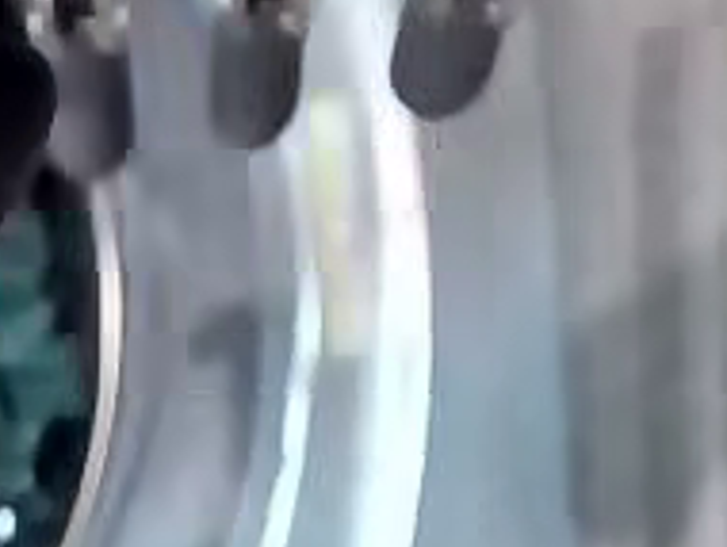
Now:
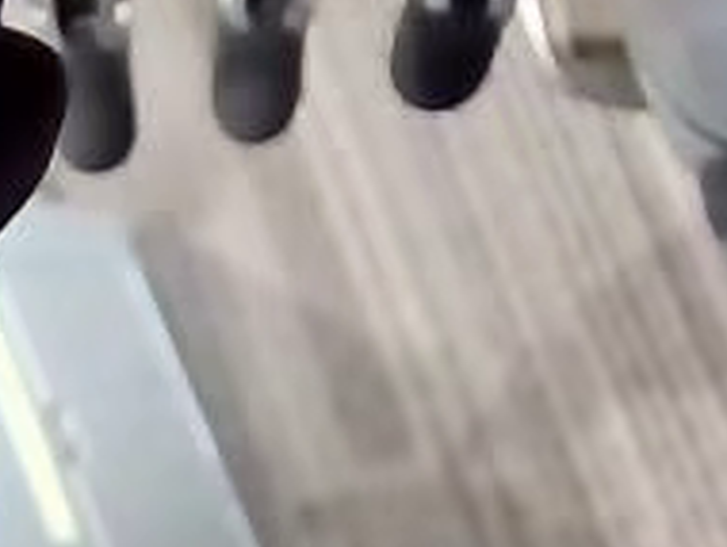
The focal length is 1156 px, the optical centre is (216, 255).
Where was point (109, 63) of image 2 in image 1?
on the gripper
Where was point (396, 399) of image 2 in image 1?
out of view
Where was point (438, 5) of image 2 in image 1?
on the gripper
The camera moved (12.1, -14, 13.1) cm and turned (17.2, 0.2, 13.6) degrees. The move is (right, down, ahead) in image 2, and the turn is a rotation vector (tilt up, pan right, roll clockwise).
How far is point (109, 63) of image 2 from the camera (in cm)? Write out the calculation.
Same point in image 1: it moves with the camera, so can't triangulate
Estimated depth ≈ 16.8 cm
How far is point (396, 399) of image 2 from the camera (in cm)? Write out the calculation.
Same point in image 1: out of view, so can't triangulate
Estimated depth ≈ 50.3 cm
